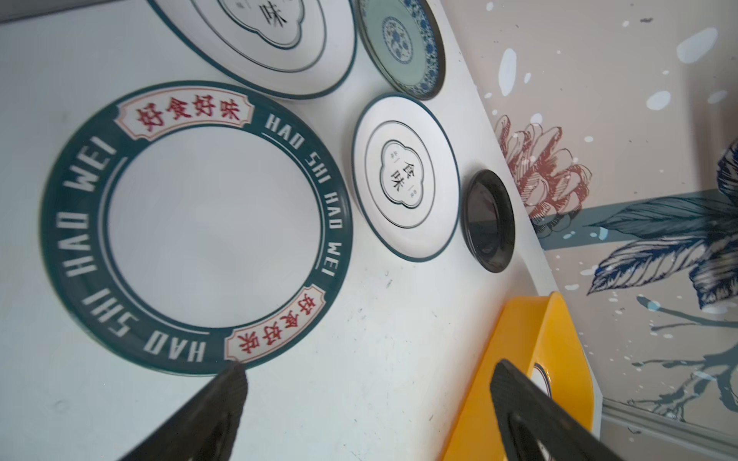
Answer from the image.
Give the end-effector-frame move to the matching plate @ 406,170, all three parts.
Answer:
Right: 1.9 in / up: 0.1 in / forward: 9.7 in.
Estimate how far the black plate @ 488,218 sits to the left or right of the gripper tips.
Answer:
Right: 7.8 in.
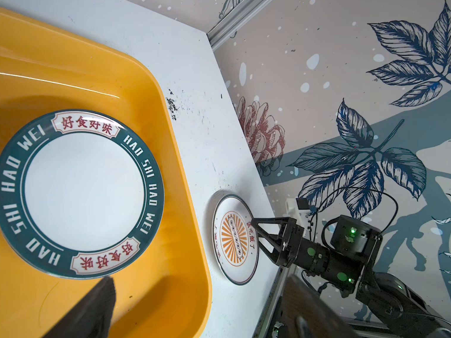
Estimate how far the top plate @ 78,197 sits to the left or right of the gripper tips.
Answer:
Left: 5.4 in.
